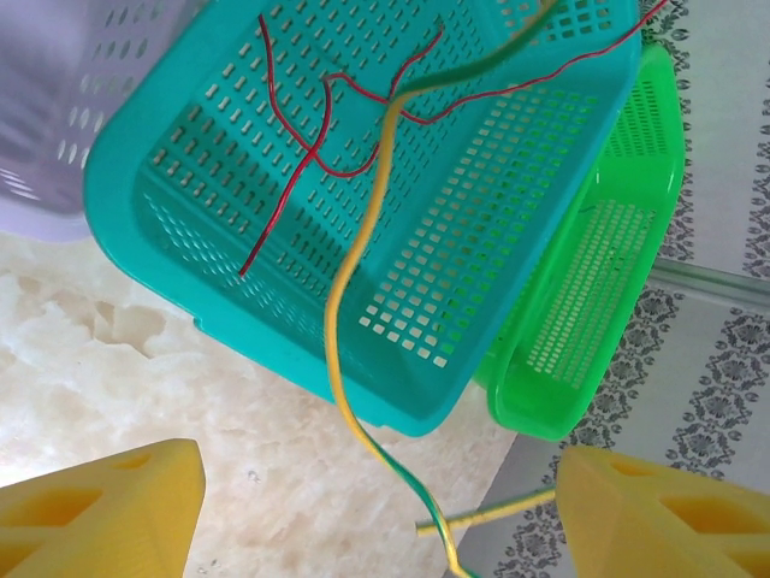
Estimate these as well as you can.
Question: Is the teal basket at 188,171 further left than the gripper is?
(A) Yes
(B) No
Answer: (A)

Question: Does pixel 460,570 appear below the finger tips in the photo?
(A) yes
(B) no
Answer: (A)

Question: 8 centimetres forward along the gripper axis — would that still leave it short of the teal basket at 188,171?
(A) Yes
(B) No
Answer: (A)

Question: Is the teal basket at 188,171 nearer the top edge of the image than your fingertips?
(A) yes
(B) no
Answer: (A)

